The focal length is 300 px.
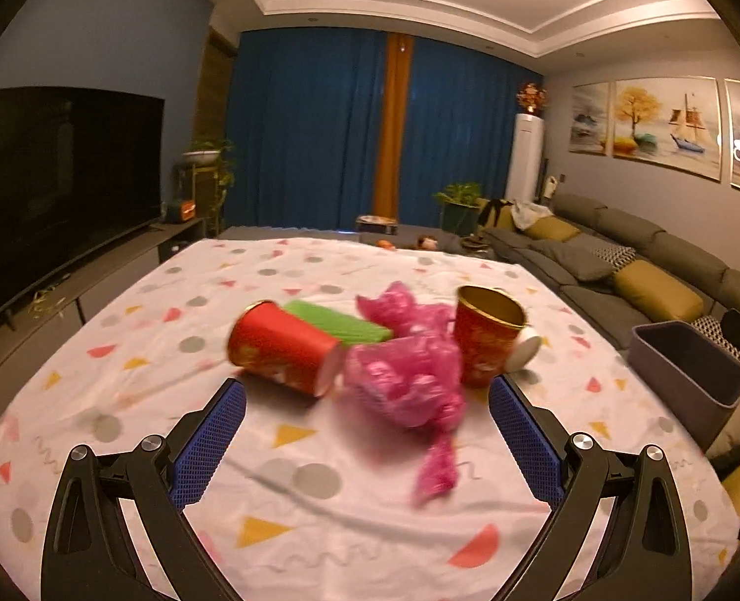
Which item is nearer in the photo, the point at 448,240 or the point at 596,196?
the point at 448,240

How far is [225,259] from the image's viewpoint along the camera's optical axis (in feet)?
1.674

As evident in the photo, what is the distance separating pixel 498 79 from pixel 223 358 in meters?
3.811

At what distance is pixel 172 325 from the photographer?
30.3 centimetres

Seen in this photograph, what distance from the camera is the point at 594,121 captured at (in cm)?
188.1

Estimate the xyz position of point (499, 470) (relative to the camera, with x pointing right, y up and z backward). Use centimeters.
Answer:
(9.7, -12.7, -18.4)

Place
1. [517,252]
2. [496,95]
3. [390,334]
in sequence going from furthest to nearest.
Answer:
[496,95], [517,252], [390,334]

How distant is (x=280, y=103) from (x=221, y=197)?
1.425 metres

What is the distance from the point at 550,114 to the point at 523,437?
12.743 ft

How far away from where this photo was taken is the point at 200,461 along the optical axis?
6.8 centimetres

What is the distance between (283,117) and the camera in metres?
2.664

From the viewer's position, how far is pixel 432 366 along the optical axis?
0.214 meters

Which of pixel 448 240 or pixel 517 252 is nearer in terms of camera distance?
pixel 448 240

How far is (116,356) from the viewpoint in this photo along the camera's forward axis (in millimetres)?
233

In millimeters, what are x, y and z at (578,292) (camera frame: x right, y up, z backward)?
(1117, 39, -1333)

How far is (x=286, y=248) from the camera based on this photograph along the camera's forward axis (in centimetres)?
58.9

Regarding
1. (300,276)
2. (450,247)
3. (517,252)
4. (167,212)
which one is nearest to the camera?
(300,276)

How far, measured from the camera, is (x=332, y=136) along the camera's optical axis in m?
2.798

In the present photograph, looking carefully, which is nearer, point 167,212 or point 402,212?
point 167,212

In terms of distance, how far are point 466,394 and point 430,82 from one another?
3.404 m

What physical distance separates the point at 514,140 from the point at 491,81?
30.34 inches

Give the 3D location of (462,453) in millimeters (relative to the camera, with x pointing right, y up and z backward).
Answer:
(70, -116, -200)

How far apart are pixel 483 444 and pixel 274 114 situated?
3387 millimetres
